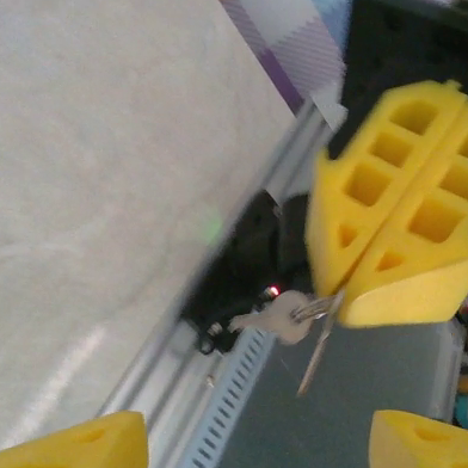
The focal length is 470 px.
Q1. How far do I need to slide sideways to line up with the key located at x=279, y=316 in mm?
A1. Right by 6 millimetres

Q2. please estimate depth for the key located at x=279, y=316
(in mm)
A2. 130 millimetres

